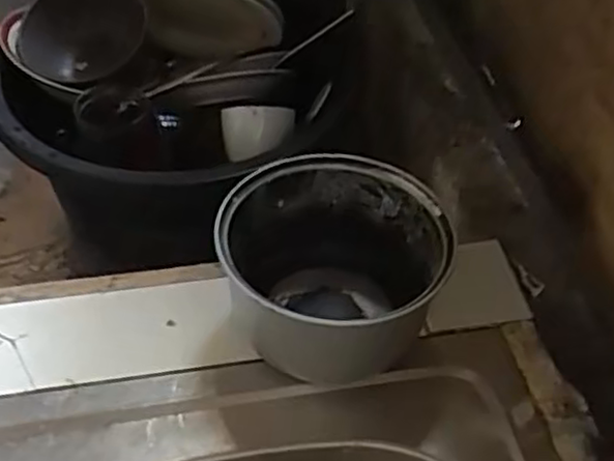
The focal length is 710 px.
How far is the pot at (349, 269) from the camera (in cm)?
56.6
